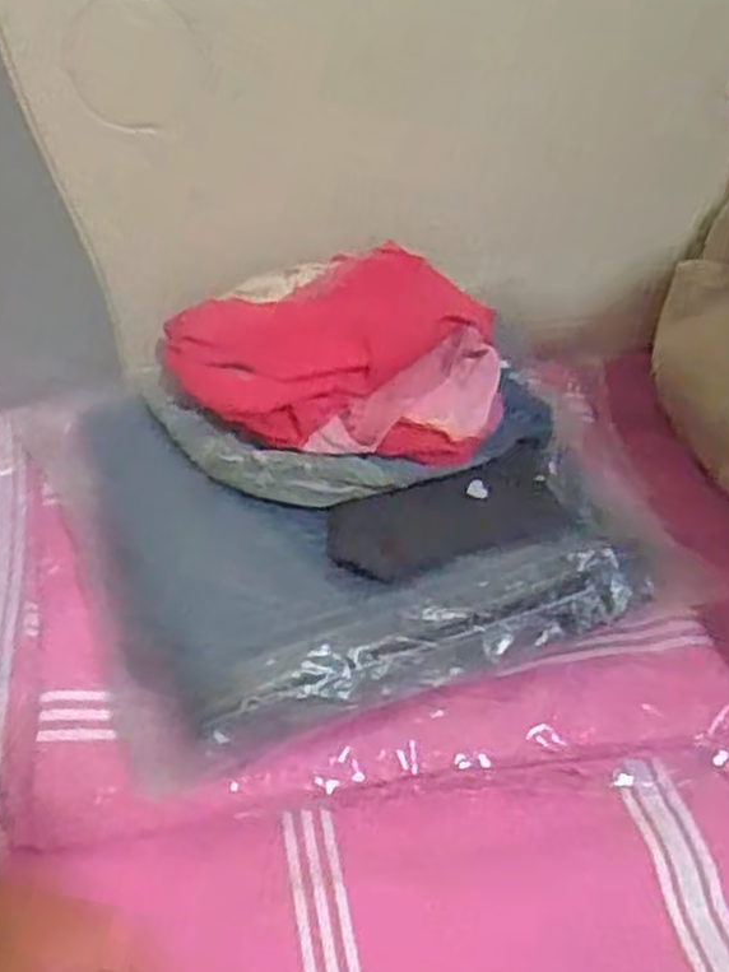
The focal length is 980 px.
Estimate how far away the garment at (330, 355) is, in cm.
59.4
